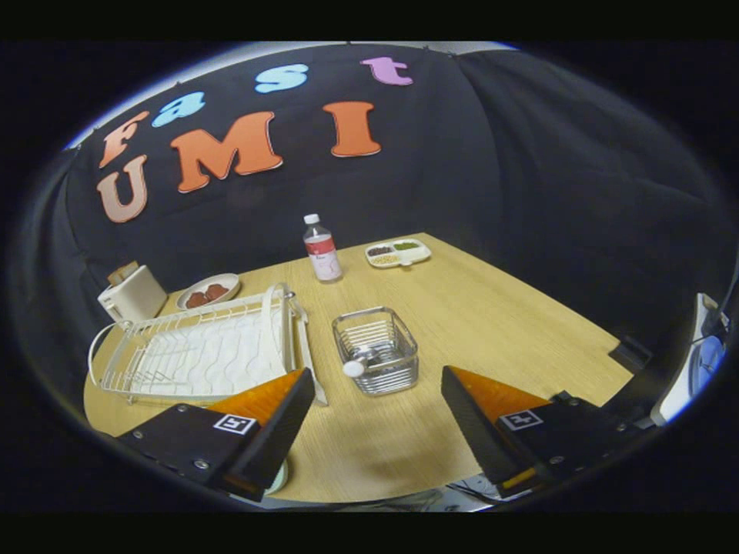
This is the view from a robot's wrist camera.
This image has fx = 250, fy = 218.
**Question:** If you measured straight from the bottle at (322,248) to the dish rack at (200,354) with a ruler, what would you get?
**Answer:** approx. 34.8cm

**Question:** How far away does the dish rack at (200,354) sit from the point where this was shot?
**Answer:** approx. 37.8cm

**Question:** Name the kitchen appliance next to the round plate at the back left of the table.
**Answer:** a toaster

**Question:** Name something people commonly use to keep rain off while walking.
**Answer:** an umbrella

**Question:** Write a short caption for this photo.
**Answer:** Robot gripper facing a kitchen-themed tabletop

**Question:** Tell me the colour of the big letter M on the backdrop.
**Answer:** The letter M is orange.

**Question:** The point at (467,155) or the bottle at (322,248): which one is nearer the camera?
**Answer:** the bottle at (322,248)

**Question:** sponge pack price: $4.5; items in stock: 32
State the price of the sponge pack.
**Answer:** $4.5

